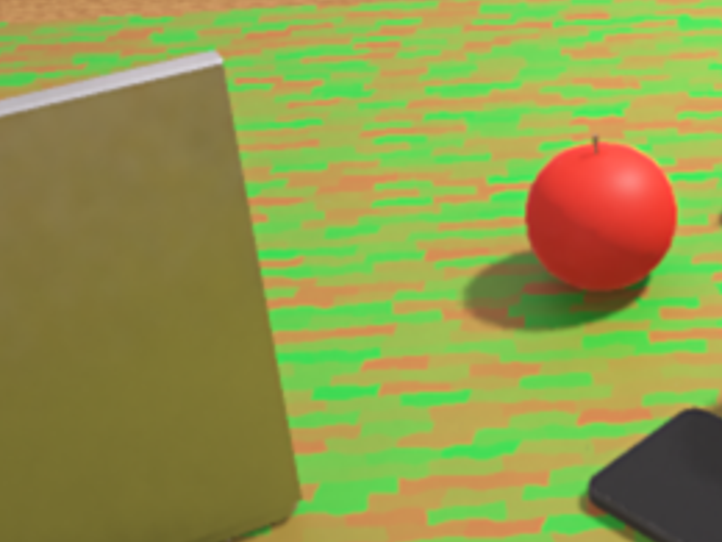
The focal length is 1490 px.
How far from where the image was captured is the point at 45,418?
551 mm

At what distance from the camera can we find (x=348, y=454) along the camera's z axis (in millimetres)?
651

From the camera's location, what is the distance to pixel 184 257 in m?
0.531

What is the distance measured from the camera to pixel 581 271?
69.7 cm

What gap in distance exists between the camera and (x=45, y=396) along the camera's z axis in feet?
1.789

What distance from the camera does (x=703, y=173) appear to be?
80.9 centimetres
